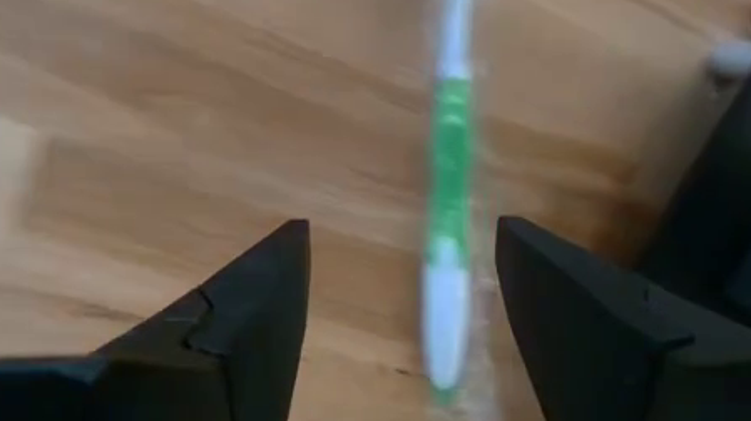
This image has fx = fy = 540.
Find the green toothbrush and give the pixel. Answer: [449, 129]
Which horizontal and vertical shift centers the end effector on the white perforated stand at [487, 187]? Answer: Not in frame
